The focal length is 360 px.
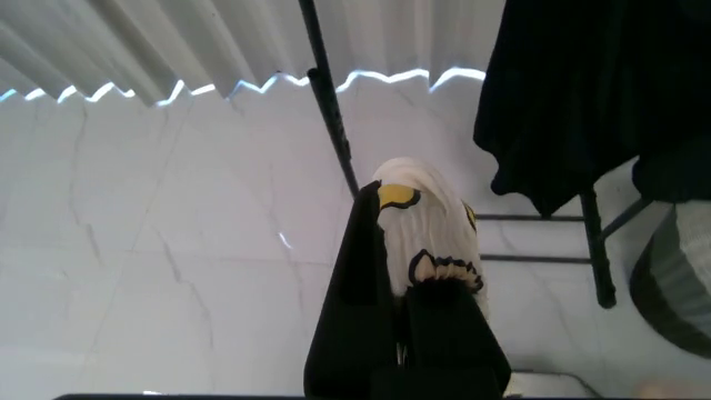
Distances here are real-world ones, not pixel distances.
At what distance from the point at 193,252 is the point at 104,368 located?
0.447m

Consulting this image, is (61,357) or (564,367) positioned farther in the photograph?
(61,357)

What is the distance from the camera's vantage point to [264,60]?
1503 millimetres

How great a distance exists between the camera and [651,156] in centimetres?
52.3

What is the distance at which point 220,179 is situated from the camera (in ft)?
4.671

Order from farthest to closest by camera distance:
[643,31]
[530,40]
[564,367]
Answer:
[564,367], [530,40], [643,31]

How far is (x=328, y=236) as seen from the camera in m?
1.265

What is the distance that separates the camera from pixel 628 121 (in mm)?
527

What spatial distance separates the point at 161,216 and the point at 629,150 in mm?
1446

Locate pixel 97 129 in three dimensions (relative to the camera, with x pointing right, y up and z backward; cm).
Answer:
(-115.3, 33.1, -162.6)

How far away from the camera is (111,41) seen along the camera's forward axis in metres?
1.360

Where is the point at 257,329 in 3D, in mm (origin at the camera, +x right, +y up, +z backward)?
(-299, -407, -1150)

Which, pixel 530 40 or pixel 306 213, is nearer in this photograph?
pixel 530 40

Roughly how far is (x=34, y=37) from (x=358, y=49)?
132.2 cm

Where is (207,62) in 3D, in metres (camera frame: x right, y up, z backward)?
(-0.598, 0.581, -1.494)

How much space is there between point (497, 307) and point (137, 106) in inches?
67.24

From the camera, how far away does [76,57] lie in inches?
60.74

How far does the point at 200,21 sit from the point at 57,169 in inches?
36.85

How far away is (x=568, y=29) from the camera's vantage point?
1.712 feet

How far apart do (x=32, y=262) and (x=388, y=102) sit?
60.74 inches

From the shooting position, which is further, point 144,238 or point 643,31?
point 144,238

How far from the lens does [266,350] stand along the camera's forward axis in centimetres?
111.7

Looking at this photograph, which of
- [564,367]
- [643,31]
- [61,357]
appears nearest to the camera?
[643,31]
